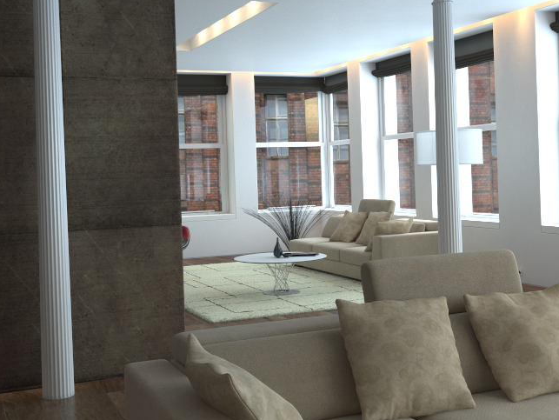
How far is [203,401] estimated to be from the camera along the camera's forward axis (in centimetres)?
258

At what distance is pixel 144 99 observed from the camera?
5226 millimetres

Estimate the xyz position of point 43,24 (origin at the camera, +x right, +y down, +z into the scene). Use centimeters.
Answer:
(-144, -113, 467)

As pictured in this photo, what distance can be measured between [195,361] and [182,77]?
1041cm

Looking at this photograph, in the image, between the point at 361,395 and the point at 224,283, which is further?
the point at 224,283

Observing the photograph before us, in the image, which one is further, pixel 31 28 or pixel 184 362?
pixel 31 28

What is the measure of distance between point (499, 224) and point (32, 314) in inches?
227

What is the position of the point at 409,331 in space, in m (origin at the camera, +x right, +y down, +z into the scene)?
(0.51, 0.48, 3.05)

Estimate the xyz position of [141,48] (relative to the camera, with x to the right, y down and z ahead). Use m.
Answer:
(-0.94, -1.10, 5.20)

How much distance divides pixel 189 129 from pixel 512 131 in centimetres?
581

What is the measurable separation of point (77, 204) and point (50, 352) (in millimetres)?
961

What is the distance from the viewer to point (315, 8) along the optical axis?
7756 mm

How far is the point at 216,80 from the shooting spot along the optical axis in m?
12.8

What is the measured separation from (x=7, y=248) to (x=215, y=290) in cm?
414

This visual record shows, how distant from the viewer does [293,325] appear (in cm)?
324

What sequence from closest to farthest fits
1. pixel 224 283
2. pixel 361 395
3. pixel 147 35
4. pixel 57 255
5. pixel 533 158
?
pixel 361 395 → pixel 57 255 → pixel 147 35 → pixel 533 158 → pixel 224 283

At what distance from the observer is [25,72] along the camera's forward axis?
492cm

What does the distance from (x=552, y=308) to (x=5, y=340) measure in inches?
131

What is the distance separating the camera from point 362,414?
2.91 m

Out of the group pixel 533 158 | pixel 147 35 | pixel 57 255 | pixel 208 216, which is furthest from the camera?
pixel 208 216

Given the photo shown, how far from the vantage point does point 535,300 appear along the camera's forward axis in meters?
3.42

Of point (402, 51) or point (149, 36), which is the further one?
point (402, 51)

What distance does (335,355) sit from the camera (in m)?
3.08
